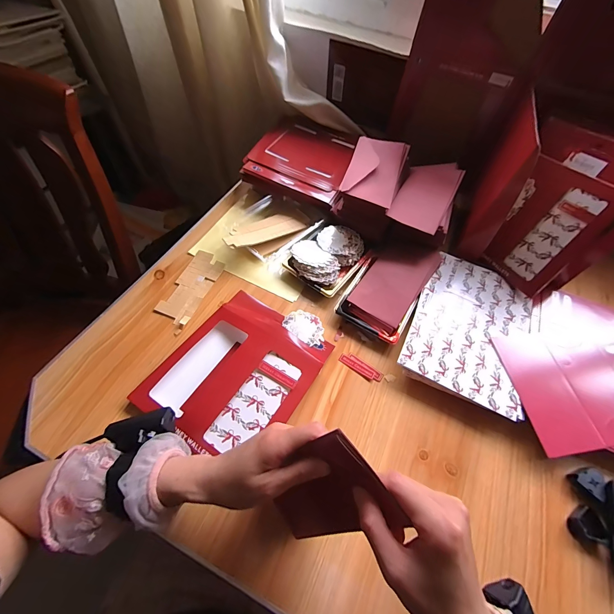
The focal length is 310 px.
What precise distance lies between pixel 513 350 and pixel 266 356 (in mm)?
387

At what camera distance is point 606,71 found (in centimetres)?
50.3

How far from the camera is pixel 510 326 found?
50.8cm

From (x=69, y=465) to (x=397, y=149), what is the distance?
699mm

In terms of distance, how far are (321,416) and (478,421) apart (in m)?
0.234

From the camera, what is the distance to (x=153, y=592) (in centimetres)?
46.5

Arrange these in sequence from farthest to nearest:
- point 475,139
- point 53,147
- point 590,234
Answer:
point 475,139
point 53,147
point 590,234

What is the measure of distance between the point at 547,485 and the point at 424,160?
2.121 feet

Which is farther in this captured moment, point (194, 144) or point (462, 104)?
point (194, 144)

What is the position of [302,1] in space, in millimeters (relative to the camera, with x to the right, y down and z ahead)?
(-10, -668, 669)

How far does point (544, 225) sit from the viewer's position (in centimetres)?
50.7

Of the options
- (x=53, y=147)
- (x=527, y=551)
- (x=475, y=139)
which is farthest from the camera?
(x=475, y=139)

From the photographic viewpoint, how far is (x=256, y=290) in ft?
1.792

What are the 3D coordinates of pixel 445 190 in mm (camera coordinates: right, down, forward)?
(263, -220, 579)

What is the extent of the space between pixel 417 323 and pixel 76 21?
45.39 inches

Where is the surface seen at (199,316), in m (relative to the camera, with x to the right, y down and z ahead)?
(-0.179, 0.015, 0.508)

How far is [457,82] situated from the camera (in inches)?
22.94

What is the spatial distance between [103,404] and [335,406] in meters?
0.322

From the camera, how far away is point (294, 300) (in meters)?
0.540

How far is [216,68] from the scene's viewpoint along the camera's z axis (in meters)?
0.740

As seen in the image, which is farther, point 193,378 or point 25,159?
point 25,159

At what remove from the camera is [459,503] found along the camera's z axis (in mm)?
234

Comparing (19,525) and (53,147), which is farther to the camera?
(53,147)
